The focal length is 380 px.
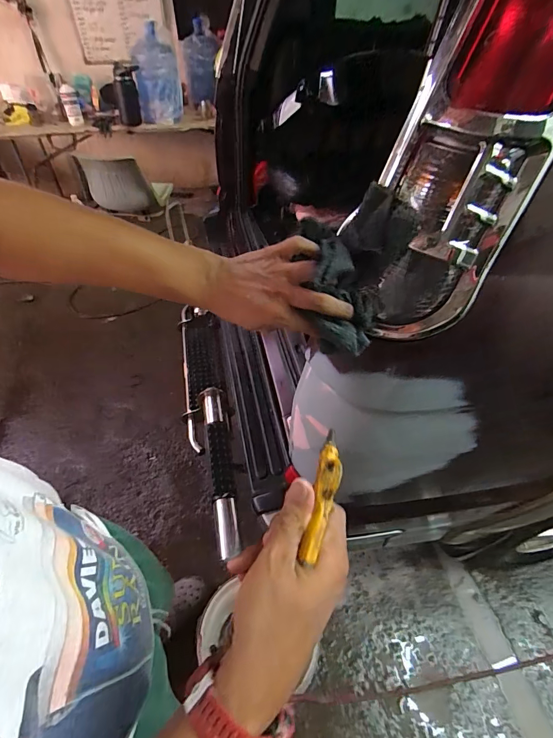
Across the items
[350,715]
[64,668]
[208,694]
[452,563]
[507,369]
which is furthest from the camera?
[452,563]

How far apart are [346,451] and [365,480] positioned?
77 millimetres

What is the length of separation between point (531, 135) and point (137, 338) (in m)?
2.054

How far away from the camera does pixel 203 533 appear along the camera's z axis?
1.416 m

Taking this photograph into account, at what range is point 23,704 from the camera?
0.763ft

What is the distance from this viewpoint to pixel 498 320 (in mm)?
416

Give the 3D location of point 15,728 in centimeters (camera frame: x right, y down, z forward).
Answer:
(-15.3, 21.0, 22.3)

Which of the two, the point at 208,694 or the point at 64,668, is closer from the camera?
the point at 208,694

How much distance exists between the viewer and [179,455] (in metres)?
1.646

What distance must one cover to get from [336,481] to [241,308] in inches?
8.53

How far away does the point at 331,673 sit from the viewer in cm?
114.6

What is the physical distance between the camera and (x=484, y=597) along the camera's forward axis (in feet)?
4.216

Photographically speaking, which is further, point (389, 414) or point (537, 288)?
point (389, 414)

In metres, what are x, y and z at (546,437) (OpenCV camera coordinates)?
(0.629, 0.161, 0.887)

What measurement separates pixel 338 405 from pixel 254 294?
0.655 ft

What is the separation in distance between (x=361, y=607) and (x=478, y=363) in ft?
3.773

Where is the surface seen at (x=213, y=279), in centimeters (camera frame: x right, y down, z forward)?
(-6.8, -9.7, 41.5)

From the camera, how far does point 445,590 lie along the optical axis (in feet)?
4.279

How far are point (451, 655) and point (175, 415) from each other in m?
1.350

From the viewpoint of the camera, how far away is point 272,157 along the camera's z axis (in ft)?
4.916

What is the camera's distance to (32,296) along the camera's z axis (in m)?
2.346

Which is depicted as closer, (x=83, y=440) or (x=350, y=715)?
(x=350, y=715)

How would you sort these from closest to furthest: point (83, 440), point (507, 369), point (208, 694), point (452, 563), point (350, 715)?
point (208, 694) → point (507, 369) → point (350, 715) → point (452, 563) → point (83, 440)
